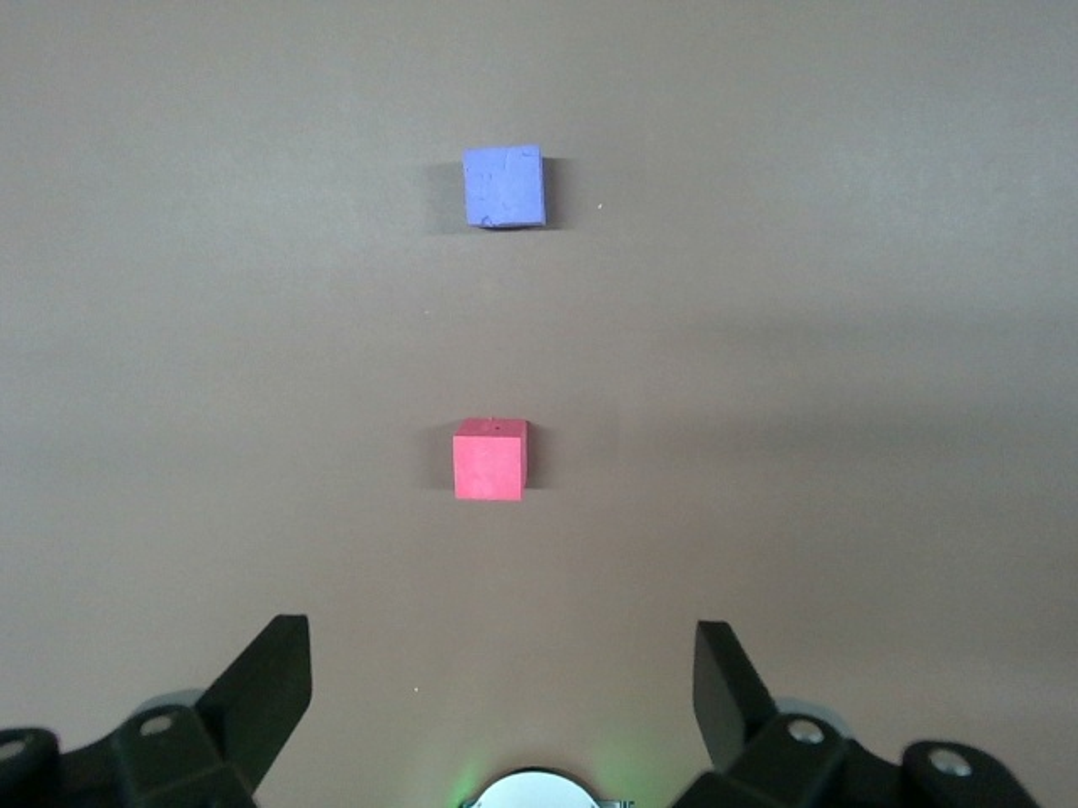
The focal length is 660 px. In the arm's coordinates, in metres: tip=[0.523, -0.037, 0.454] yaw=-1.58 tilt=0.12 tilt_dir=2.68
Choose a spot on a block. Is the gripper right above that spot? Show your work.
Block: at (489, 445)
Where the gripper would land: (558, 381)
Gap right in the image ≈ -0.060 m
Gap up in the image ≈ -0.047 m
Image right, in the arm's axes = (cos(yaw), sin(yaw)) = (cos(-1.58), sin(-1.58)) = (-0.009, -1.000)
Image up, in the arm's axes = (-sin(yaw), cos(yaw)) = (1.000, -0.009)
Move = gap right × image right + gap up × image up = -0.060 × (-0.009, -1.000) + (-0.047) × (1.000, -0.009) = (-0.046, 0.060) m
Goal = tip + move = (0.523, -0.037) + (-0.046, 0.060) = (0.477, 0.023) m
Distance to move = √((-0.046)² + 0.060²) = 0.076 m
Lined up (within 0.02 m)? 0.076 ≥ 0.02, so no
